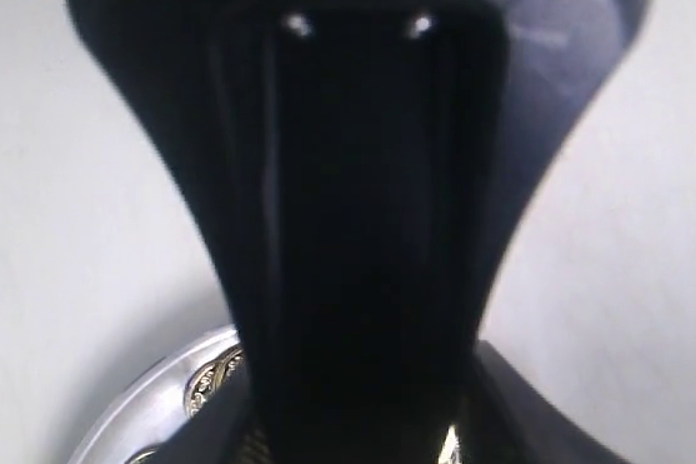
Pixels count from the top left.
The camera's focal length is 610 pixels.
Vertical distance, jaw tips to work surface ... 5.7 in
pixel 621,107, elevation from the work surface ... 0.0 in
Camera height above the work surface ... 10.6 in
